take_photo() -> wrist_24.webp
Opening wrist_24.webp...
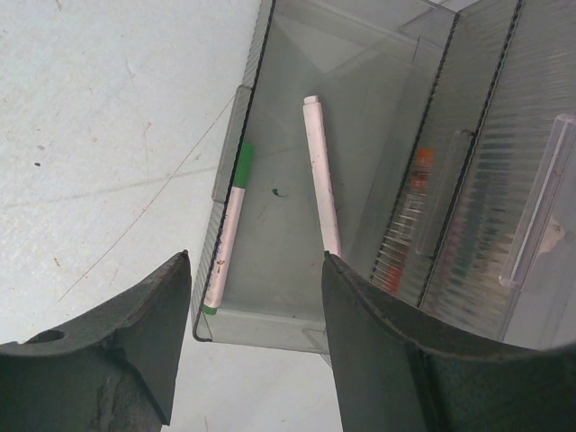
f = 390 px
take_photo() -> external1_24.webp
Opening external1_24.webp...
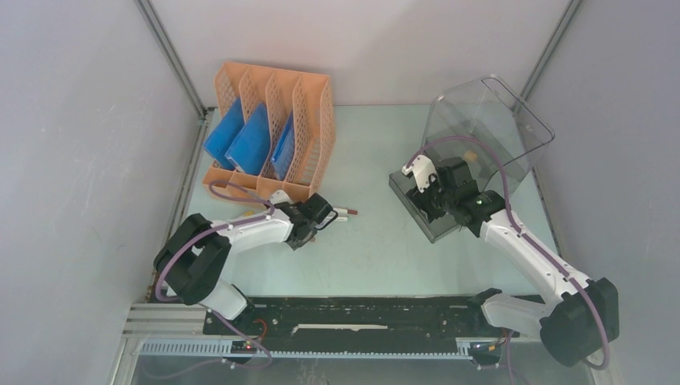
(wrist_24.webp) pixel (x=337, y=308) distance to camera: 0.119m
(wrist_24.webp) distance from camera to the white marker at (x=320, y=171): 0.280m
